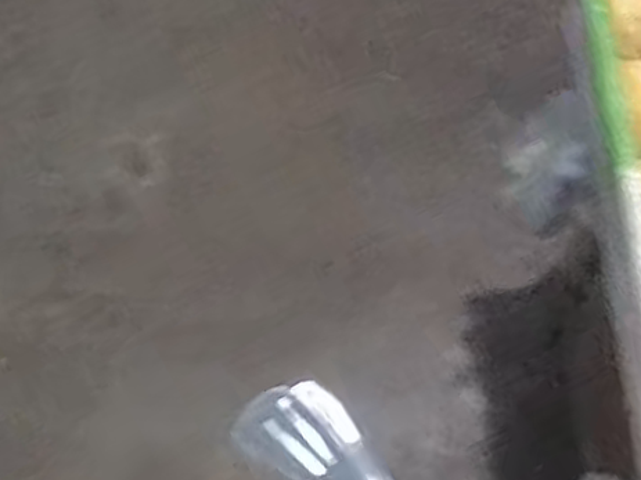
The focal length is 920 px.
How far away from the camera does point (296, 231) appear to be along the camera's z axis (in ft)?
6.484

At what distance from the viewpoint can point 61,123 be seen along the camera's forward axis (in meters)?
1.968

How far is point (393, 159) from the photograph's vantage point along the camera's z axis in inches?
75.87

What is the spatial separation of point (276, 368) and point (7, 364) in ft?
1.718

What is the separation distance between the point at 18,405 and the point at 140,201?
1.534 feet

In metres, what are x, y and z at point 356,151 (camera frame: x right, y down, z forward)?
(0.083, -0.186, 1.944)

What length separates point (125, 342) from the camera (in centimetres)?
192.5

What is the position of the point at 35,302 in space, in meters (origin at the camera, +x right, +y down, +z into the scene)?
(-0.554, 0.124, 1.883)

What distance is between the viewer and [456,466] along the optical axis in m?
1.675

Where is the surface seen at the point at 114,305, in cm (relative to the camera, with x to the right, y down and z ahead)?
(-41.2, 13.4, 193.0)

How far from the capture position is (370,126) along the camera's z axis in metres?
1.922

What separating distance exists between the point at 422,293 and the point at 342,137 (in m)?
0.369

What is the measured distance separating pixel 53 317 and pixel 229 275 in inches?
14.01

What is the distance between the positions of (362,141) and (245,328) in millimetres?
466

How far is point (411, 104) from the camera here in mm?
1893

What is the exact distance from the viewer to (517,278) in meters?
1.834

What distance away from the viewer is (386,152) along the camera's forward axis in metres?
1.927
